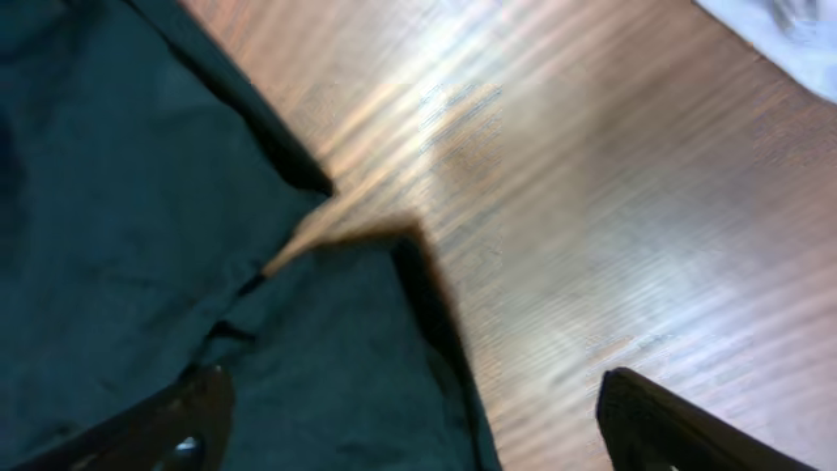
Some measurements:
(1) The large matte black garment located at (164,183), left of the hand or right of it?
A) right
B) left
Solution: B
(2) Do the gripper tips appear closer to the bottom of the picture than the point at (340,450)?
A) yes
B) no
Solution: B
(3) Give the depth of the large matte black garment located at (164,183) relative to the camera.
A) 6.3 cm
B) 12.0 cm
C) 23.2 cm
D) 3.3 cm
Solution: C
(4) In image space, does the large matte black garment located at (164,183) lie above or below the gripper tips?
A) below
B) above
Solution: B
